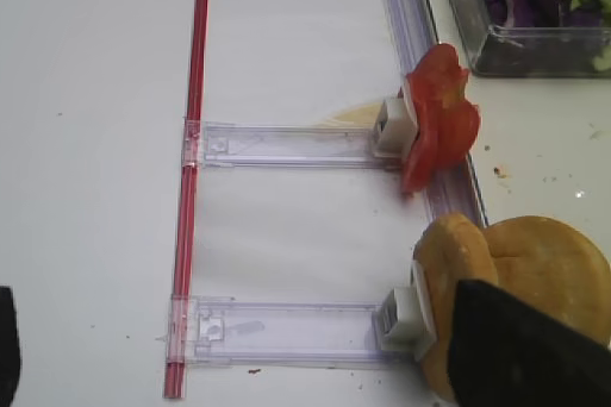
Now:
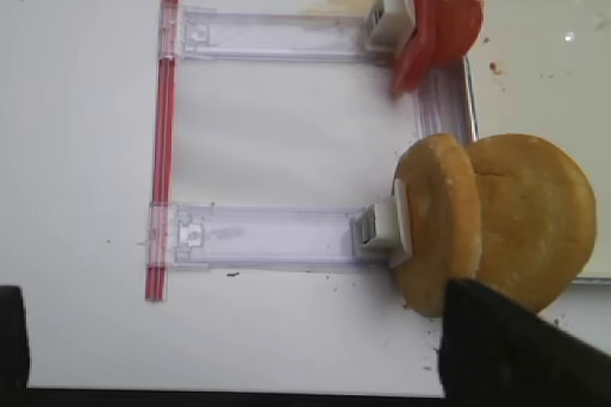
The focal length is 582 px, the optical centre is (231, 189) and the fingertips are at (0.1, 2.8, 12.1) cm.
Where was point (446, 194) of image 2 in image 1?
[461, 262]
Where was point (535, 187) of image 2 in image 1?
[550, 262]
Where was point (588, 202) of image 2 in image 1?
[604, 270]
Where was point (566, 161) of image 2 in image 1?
[576, 235]
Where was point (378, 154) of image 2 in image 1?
[393, 250]
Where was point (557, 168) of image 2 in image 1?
[569, 241]
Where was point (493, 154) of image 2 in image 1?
[505, 237]
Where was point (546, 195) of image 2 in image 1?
[561, 269]
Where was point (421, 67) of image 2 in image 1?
[426, 165]
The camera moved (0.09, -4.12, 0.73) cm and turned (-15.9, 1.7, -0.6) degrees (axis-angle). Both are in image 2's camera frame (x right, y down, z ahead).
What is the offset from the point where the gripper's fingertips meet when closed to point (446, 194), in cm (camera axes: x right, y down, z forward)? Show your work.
In image 1: (461, 262)
Lens distortion: small
Corrected for the turn = (461, 262) rotated by (15.9, -1.7, 0.6) degrees = (442, 102)
Shift in y = 102 − 194 = -92 px
Pixels from centre = 102 − 189 = -87 px
Depth = (focal length × move down − pixels from centre × move ahead) ÷ shift = (582 × (-4.12) − (-87) × 0.73) ÷ (-92) = (-2397.84 − (-63.51)) ÷ (-92) = -2334.33 ÷ (-92) = 25.4 cm
Right of the camera = (x − centre x) × depth ÷ focal length = (446 − 231) × 25.4 ÷ 582 = 9.4 cm
Down from the camera = (y − centre y) × depth ÷ focal length = (194 − 189) × 25.4 ÷ 582 = 0.2 cm
Offset = (right, down, depth) − fingertips = (9.4, 0.2, 25.4) − (0.1, 2.8, 12.1) = (9.3, -2.6, 13.3) cm
Between the fingers? no
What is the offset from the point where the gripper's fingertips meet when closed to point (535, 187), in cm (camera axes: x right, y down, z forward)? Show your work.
In image 1: (550, 262)
Lens distortion: small
Corrected for the turn = (550, 262) rotated by (15.9, -1.7, 0.6) degrees = (529, 103)
Shift in y = 103 − 187 = -84 px
Pixels from centre = 103 − 189 = -86 px
Depth = (focal length × move down − pixels from centre × move ahead) ÷ shift = (582 × (-4.12) − (-86) × 0.73) ÷ (-84) = (-2397.84 − (-62.78)) ÷ (-84) = -2335.06 ÷ (-84) = 27.8 cm
Right of the camera ≈ 14.3 cm
Down from the camera ≈ -0.1 cm
Offset = (right, down, depth) − fingertips = (14.3, -0.1, 27.8) − (0.1, 2.8, 12.1) = (14.2, -2.9, 15.7) cm
Between the fingers? no
